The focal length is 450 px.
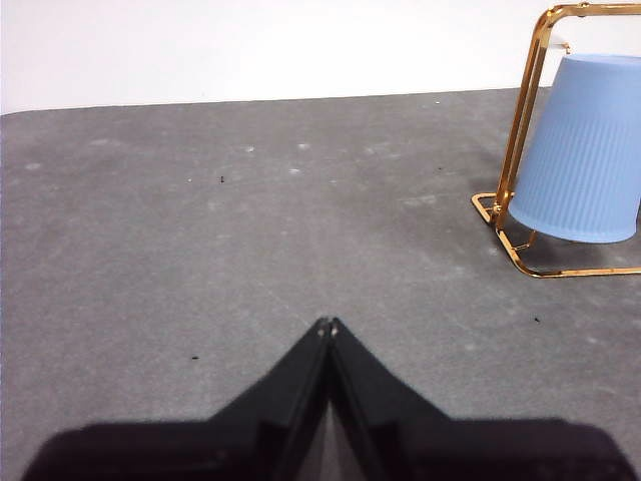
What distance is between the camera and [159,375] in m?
0.26

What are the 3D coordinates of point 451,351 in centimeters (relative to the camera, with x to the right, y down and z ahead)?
(7.5, 6.7, 27.9)

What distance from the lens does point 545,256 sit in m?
0.36

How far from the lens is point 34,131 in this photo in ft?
1.93

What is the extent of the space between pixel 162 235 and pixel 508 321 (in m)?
0.28

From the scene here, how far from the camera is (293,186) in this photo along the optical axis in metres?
0.46

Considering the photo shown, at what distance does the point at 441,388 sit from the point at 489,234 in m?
0.17

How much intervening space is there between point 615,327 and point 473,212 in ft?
0.51

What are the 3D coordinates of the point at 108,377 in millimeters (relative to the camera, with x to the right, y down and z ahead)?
(-126, 78, 263)

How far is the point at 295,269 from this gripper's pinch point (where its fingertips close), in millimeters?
217

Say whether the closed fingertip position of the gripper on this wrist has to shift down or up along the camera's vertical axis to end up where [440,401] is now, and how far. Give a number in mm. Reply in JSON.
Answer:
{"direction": "down", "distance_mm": 61}

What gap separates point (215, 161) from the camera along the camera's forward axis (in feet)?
1.68

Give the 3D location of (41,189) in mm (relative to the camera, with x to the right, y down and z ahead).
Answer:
(-283, -51, 452)

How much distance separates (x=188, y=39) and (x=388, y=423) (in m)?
0.69

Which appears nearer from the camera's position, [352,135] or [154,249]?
[154,249]

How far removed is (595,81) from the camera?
0.27 m

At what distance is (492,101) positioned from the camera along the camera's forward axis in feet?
2.25

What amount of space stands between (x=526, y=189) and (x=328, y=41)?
1.502 ft

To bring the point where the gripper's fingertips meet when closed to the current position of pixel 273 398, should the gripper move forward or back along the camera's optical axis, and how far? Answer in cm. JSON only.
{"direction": "back", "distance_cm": 4.7}

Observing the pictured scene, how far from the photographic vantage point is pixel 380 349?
280mm

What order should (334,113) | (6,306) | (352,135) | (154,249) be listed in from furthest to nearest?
(334,113)
(352,135)
(154,249)
(6,306)

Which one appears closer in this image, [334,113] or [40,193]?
[40,193]

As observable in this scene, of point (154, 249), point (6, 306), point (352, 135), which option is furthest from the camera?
point (352, 135)

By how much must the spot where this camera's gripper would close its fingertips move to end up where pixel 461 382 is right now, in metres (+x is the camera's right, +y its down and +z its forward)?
(0.076, 0.053, 0.127)

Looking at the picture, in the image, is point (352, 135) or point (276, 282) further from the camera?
point (352, 135)

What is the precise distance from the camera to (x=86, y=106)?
0.67 metres

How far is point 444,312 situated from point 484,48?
1.802 ft
